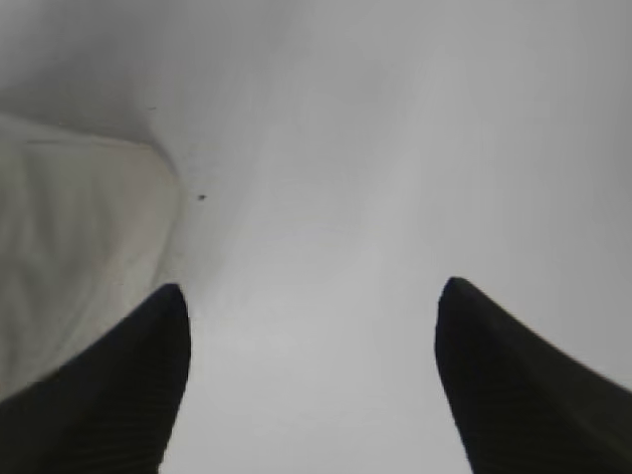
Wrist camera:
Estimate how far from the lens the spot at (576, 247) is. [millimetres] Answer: 275 millimetres
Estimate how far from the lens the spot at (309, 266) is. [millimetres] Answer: 296 millimetres
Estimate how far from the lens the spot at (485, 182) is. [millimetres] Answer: 280 millimetres
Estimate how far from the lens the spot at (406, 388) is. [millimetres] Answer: 292 millimetres
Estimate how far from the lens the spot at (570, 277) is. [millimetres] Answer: 277 millimetres
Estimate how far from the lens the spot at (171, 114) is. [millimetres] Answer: 303 millimetres
